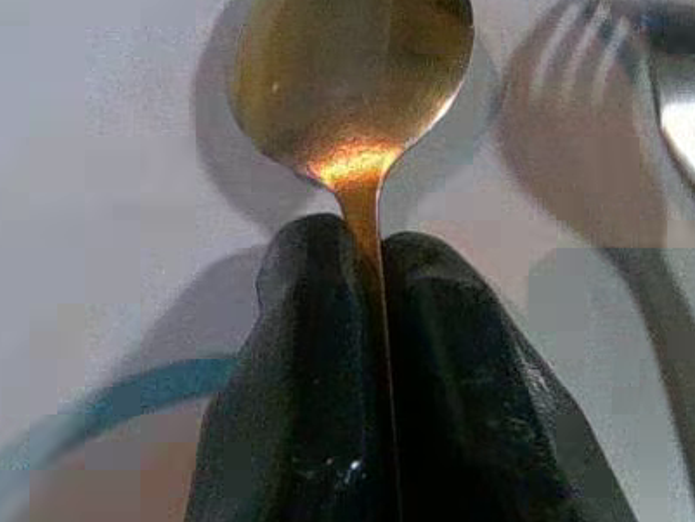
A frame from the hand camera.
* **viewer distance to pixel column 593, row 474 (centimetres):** 6.6
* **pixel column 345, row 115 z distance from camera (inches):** 4.3
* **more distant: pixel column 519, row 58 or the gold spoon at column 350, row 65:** pixel column 519, row 58
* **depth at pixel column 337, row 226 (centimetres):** 10.1
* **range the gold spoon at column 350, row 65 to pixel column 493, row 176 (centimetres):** 3.3
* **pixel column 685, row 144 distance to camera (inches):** 4.6
